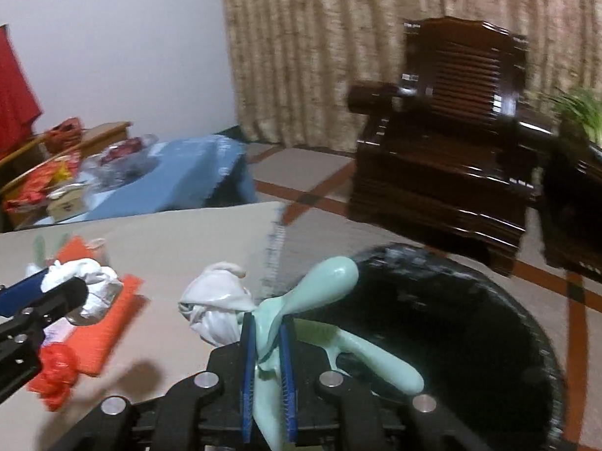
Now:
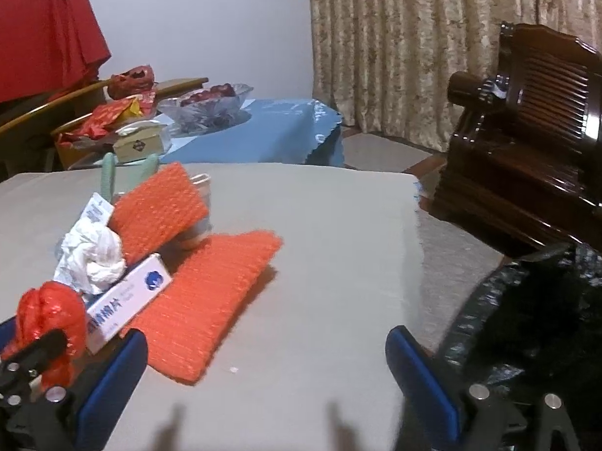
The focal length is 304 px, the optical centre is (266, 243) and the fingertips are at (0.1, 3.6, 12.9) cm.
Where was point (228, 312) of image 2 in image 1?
[111, 330]
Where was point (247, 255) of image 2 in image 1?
[121, 291]
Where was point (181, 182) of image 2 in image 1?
[81, 250]
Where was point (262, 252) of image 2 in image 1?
[128, 289]
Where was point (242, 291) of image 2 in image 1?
[117, 316]
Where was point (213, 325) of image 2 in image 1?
[103, 339]
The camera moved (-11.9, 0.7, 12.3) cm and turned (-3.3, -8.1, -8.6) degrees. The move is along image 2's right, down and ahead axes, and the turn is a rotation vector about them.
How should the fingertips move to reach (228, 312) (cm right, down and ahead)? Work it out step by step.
Same point in image 1: (111, 330)
Lens distortion: too large to triangulate
Depth ≈ 21.9 cm
Right of the camera = (x - centre x) * depth / focal length = (228 - 266) * 21.9 / 304 = -2.7 cm
Down from the camera = (y - centre y) * depth / focal length = (312 - 243) * 21.9 / 304 = 5.0 cm
Offset = (right, down, depth) - fingertips = (-2.7, 5.0, 21.9) - (0.1, 3.6, 12.9) = (-2.8, 1.4, 9.0) cm
If I closed now, would that point be between the fingertips? no
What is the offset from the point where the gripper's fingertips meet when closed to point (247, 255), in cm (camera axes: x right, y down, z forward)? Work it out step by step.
Same point in image 1: (121, 291)
Lens distortion: too large to triangulate
Depth ≈ 24.6 cm
Right of the camera = (x - centre x) * depth / focal length = (247 - 266) * 24.6 / 304 = -1.5 cm
Down from the camera = (y - centre y) * depth / focal length = (255 - 243) * 24.6 / 304 = 1.0 cm
Offset = (right, down, depth) - fingertips = (-1.5, 1.0, 24.6) - (0.1, 3.6, 12.9) = (-1.6, -2.6, 11.7) cm
If I closed now, would that point be between the fingertips? no
